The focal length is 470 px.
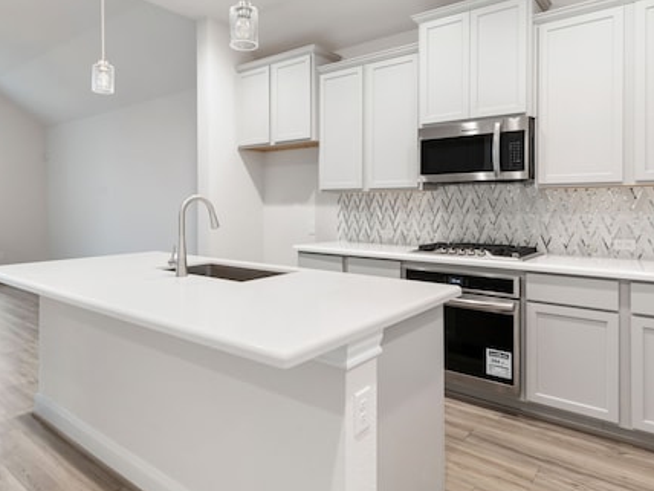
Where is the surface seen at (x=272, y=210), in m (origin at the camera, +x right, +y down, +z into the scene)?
(-0.55, -0.36, 4.61)

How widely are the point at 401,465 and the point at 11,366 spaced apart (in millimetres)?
3278

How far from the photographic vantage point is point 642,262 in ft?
9.16

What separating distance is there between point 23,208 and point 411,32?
293 inches

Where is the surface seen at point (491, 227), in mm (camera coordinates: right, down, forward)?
(1185, -141, 3444)

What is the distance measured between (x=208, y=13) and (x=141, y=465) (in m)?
3.45

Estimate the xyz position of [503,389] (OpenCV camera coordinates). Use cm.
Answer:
(103, 84, 286)

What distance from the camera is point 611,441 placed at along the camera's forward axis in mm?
2603

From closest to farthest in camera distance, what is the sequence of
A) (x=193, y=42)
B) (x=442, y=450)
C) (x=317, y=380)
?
(x=317, y=380) → (x=442, y=450) → (x=193, y=42)

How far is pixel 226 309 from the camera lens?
1512mm

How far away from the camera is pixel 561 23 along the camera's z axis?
2781 mm

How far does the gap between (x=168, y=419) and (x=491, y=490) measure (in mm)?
1421

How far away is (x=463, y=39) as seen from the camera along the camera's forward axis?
3044 millimetres

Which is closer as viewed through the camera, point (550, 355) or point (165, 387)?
point (165, 387)

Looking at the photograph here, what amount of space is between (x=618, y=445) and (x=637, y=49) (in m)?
2.11

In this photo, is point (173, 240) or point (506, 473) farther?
point (173, 240)

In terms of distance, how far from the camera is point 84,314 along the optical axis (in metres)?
2.32

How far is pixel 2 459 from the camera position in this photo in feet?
7.45

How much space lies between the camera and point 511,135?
2918 millimetres

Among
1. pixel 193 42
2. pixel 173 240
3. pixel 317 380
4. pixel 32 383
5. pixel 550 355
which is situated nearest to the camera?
pixel 317 380

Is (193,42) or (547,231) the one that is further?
(193,42)

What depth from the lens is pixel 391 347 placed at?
1.62 metres

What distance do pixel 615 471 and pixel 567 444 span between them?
0.26 meters
